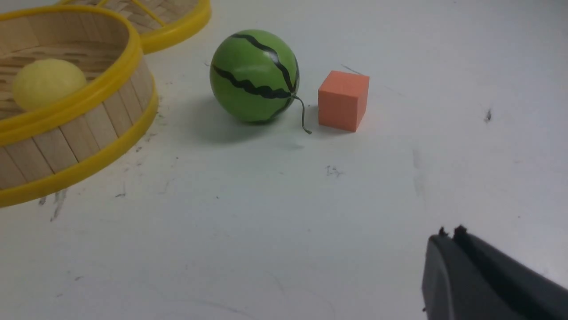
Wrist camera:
Question: basket visible? Yes or no?
Answer: yes

